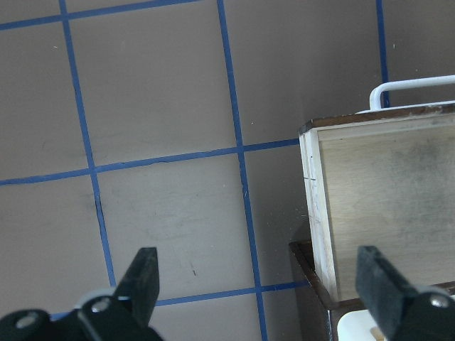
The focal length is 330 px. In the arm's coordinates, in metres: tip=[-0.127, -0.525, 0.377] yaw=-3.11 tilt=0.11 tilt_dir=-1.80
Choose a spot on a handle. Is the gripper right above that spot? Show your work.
Handle: pixel (443, 79)
Where the gripper would land: (239, 170)
Error right in the picture: about 0.234 m
Error up in the picture: about 0.116 m
Picture right, in the arm's axes = (cos(yaw), sin(yaw)) = (cos(-3.11), sin(-3.11)) = (-1.000, -0.032)
Picture up, in the arm's axes = (-sin(yaw), cos(yaw)) = (0.032, -1.000)
Move = error right * picture right + error up * picture up = 0.234 * (-1.000, -0.032) + 0.116 * (0.032, -1.000) = (-0.230, -0.123) m
Goal = tip + move = (-0.127, -0.525) + (-0.230, -0.123) = (-0.357, -0.648) m
Length of the move = sqrt((-0.230)^2 + (-0.123)^2) = 0.261 m
Lined up (within 0.02 m)? 0.261 >= 0.02, so no
